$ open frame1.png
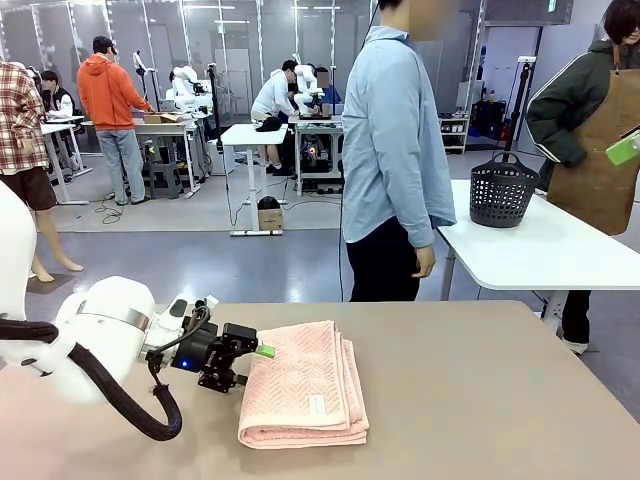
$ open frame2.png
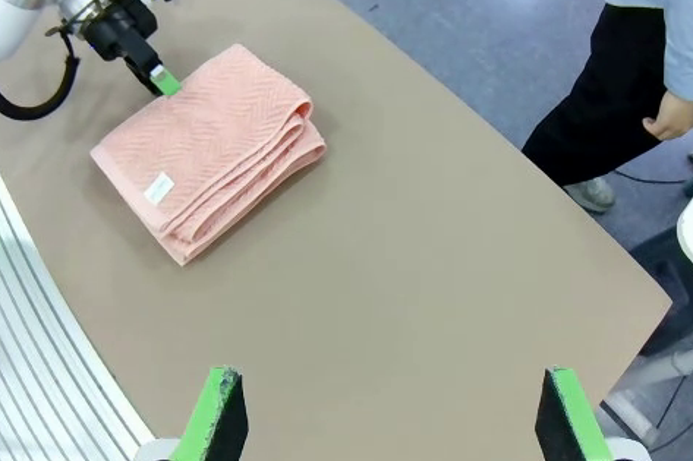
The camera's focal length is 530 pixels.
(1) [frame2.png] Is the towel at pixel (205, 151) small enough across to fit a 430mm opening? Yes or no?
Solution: yes
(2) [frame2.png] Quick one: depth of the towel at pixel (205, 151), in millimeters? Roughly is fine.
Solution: about 633mm
